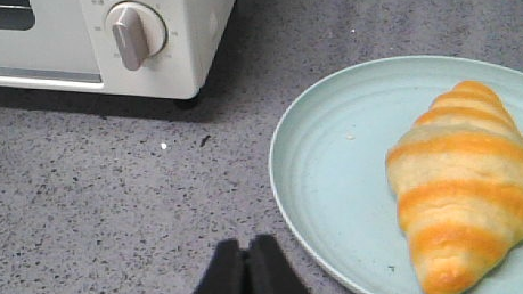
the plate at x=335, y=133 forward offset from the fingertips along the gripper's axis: 237 millimeters
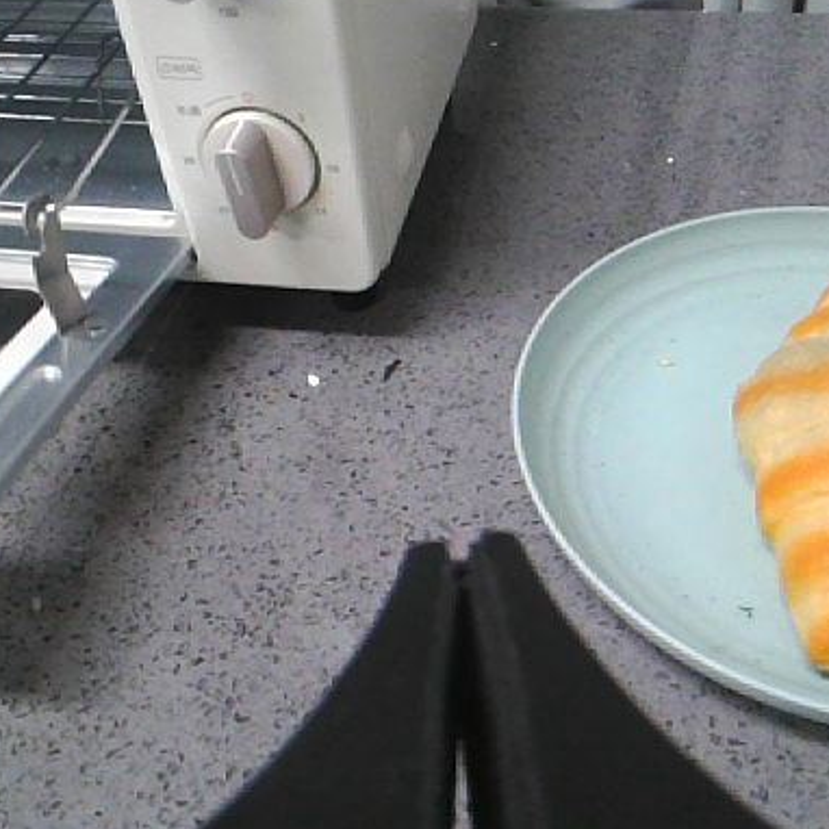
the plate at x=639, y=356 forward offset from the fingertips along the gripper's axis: 236 millimeters
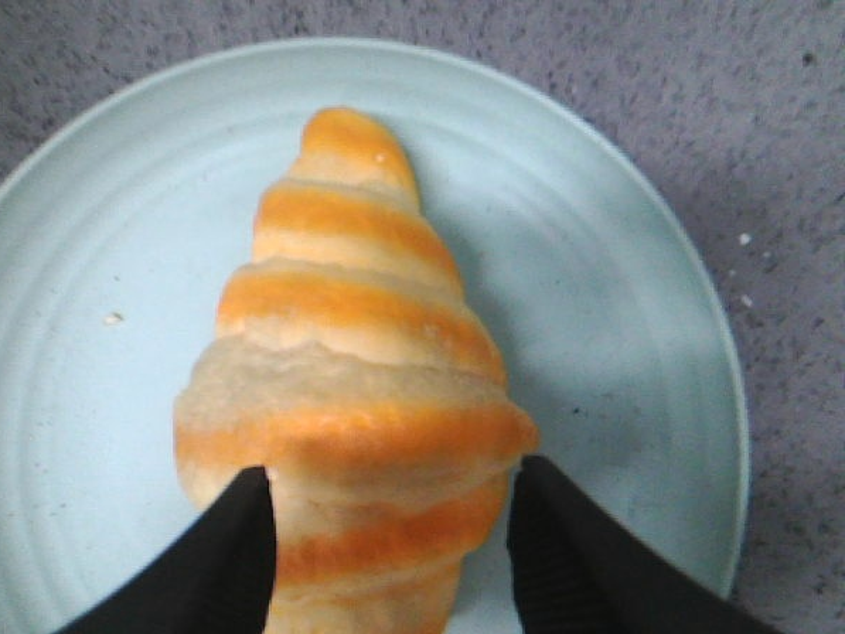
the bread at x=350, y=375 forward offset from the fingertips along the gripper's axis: 35 millimeters
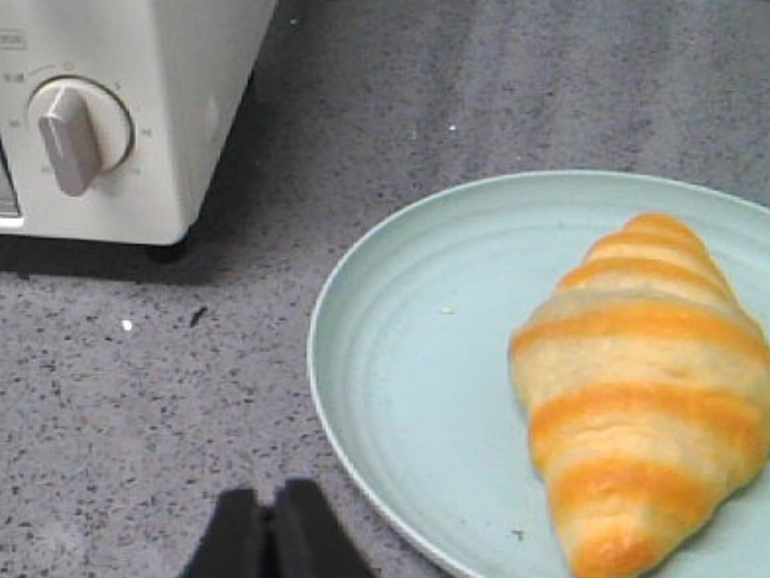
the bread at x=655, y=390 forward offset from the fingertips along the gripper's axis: 146 millimeters
